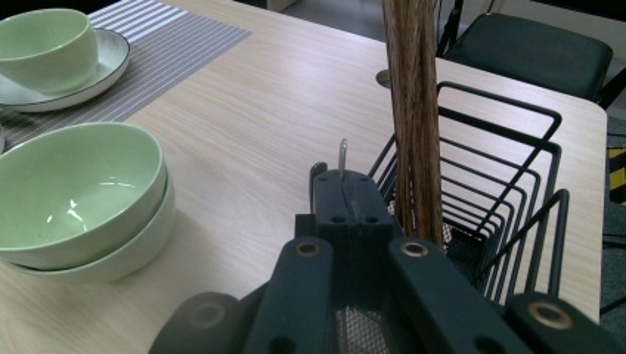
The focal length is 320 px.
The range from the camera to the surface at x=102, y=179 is 11.0 inches.
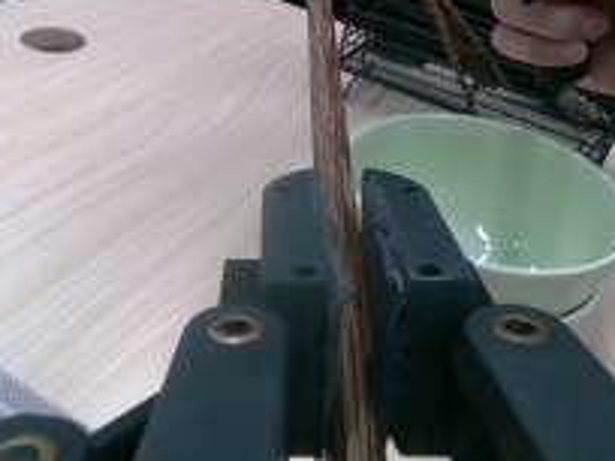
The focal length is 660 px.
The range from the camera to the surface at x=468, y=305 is 3.1 inches.
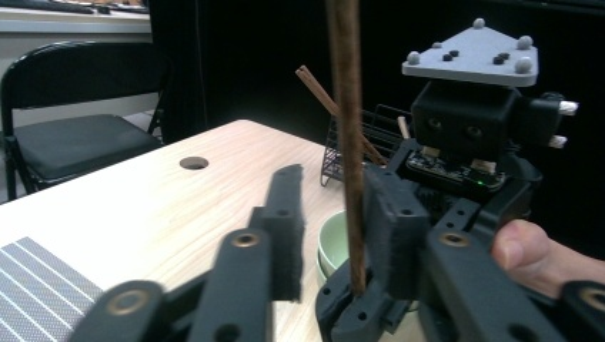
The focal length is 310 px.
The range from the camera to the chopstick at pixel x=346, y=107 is 2.9 inches.
